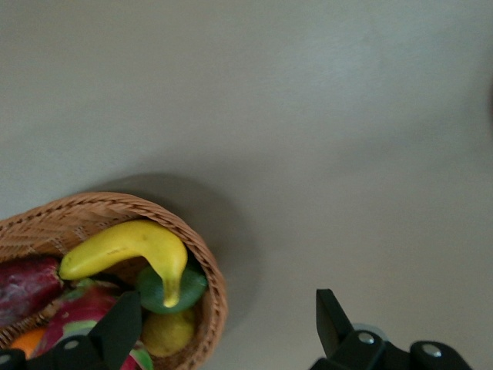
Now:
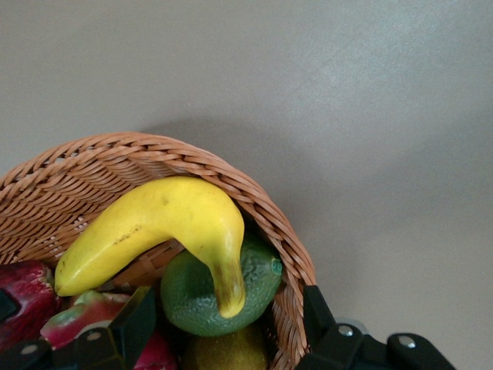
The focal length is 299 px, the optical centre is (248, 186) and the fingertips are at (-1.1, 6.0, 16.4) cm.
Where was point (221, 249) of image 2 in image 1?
[170, 272]
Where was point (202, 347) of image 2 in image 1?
[156, 318]
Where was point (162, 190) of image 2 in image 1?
[143, 230]
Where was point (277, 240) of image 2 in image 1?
[205, 266]
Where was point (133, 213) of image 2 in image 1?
[123, 239]
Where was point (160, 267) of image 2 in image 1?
[135, 266]
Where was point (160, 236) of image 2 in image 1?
[137, 254]
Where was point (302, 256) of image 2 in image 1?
[218, 277]
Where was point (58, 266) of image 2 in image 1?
[64, 259]
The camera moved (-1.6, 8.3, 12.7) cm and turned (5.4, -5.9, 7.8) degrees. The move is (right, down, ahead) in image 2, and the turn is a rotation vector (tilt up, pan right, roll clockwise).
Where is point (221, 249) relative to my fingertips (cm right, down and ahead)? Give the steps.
Match in image 1: (170, 272)
Lens distortion: small
Corrected for the turn = (170, 272) rotated by (-5.4, 5.9, -7.8) degrees = (214, 309)
Parallax in y = 309 - 249 = 60 px
Pixels from centre = 309 - 186 = 123 px
Depth = (focal length · move down - pixels from centre · move ahead) / parallax = (299 · 8.3 - 123 · 12.7) / 60 = (2481.7 - 1562.1) / 60 = 919.6 / 60 = 15.3 cm
Right of the camera = (x - centre x) · depth / focal length = (221 - 248) · 15.3 / 299 = -1.4 cm
Down from the camera = (y - centre y) · depth / focal length = (249 - 186) · 15.3 / 299 = 3.2 cm
From the fingertips = (right, down, depth) - fingertips = (-1.4, 3.2, 15.3) - (-1.1, 6.0, 16.4) = (-0.3, -2.8, -1.1) cm
Between the fingers? no
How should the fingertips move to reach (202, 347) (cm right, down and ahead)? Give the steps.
Match in image 1: (156, 318)
Lens distortion: small, but the parallax is too slight for a reliable depth
Depth by eye ≈ 19.3 cm
Right of the camera = (x - centre x) · depth / focal length = (202 - 248) · 19.3 / 299 = -3.0 cm
Down from the camera = (y - centre y) · depth / focal length = (347 - 186) · 19.3 / 299 = 10.4 cm
From the fingertips = (right, down, depth) - fingertips = (-3.0, 10.4, 19.3) - (-1.1, 6.0, 16.4) = (-1.9, 4.4, 2.9) cm
Between the fingers? no
